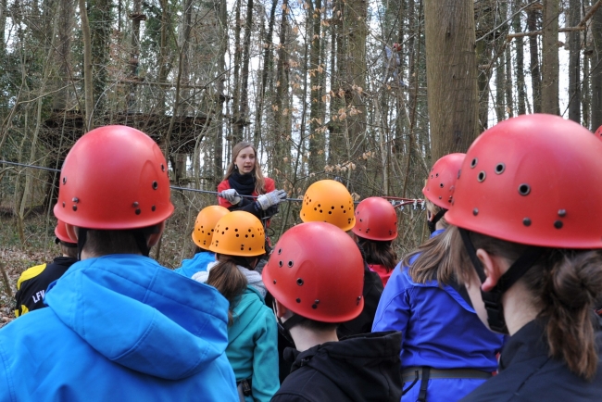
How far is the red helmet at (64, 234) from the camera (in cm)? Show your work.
Edge pixels: (57, 219), (73, 243)
Physical size ≈ 18.8 cm
Size in pixels = √((73 − 57)² + (243 − 219)²) = 29 px
Focal length ≈ 540 px
Distance from the camera = focal length × physical size / size in pixels = 540 × 18.8 / 29 = 350.1 cm
